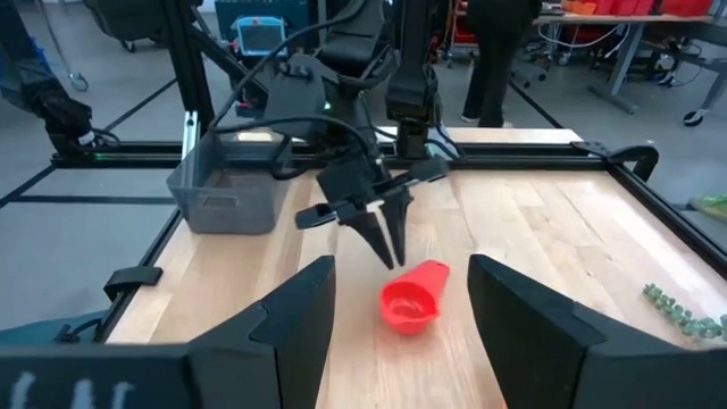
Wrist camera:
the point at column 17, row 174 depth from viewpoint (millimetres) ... 2264
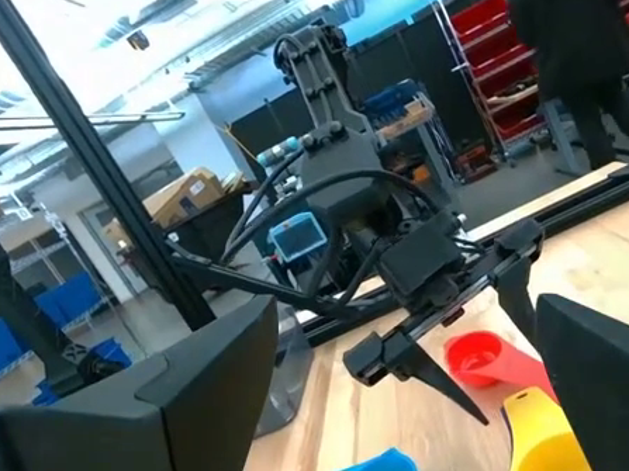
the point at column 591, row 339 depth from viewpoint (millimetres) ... 78
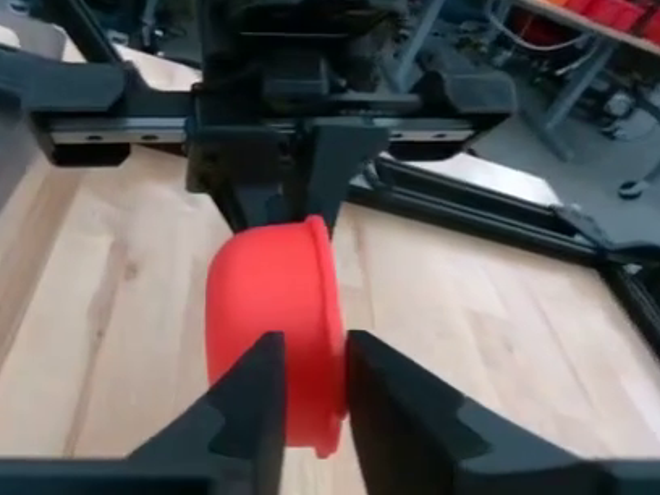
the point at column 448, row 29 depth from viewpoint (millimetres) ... 3565
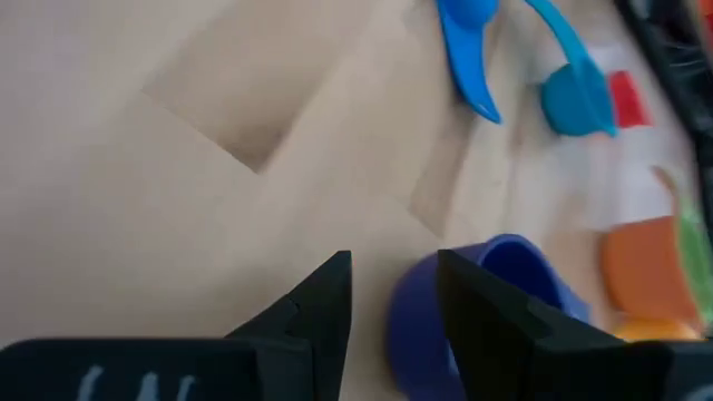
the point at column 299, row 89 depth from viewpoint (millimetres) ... 152
